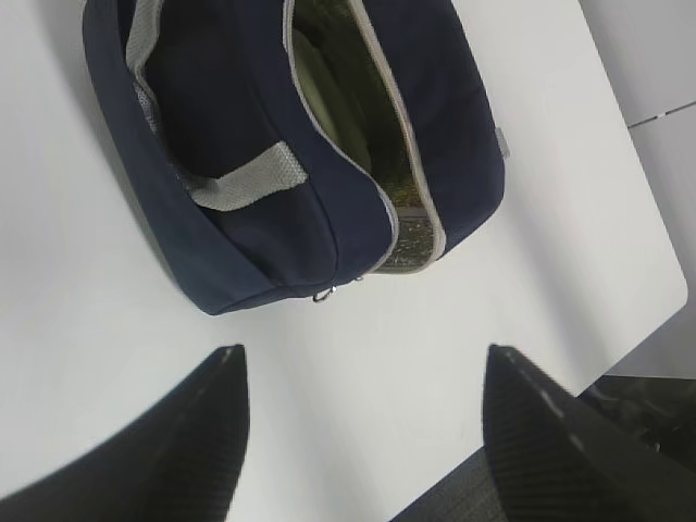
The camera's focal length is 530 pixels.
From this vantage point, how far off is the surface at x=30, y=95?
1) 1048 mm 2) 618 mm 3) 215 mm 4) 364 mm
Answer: 4)
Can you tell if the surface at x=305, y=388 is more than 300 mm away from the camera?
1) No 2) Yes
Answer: 2)
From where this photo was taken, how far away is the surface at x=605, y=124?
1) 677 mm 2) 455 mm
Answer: 1)
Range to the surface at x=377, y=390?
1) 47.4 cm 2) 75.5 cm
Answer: 1)
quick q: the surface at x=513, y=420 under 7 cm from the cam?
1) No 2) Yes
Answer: 1)
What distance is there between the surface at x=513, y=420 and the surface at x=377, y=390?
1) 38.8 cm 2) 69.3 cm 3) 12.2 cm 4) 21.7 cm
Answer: 1)
